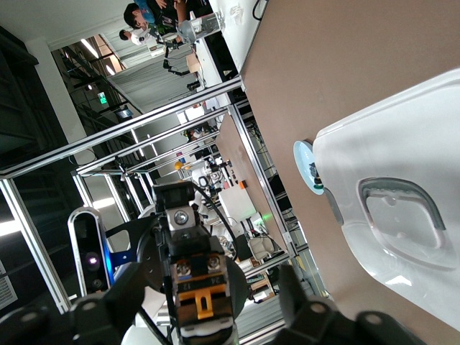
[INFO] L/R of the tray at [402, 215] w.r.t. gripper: right
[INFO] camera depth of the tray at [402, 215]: 27cm
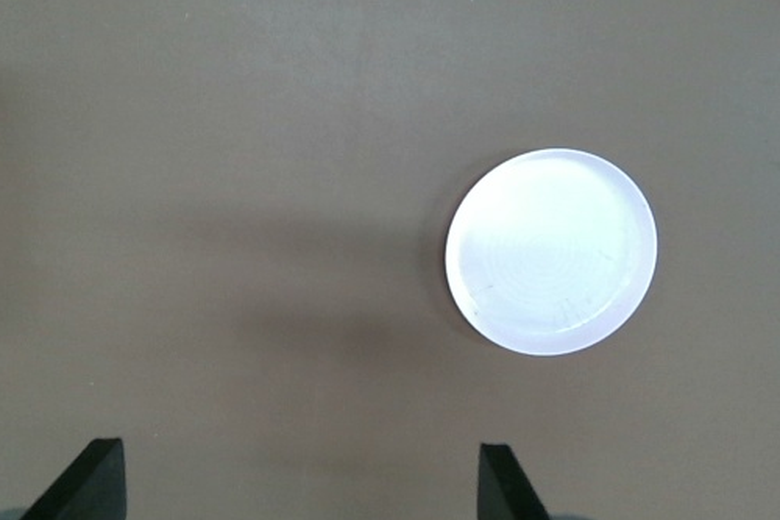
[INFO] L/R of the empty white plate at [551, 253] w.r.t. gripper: right
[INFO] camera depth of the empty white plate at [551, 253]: 54cm
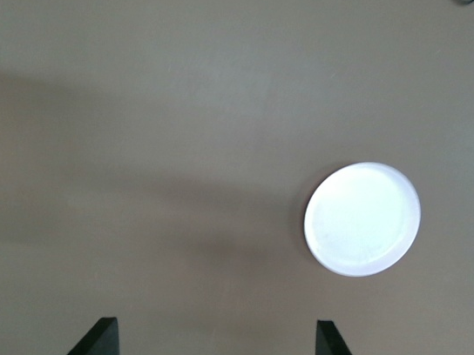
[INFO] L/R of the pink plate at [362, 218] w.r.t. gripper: right
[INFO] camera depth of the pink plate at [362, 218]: 55cm
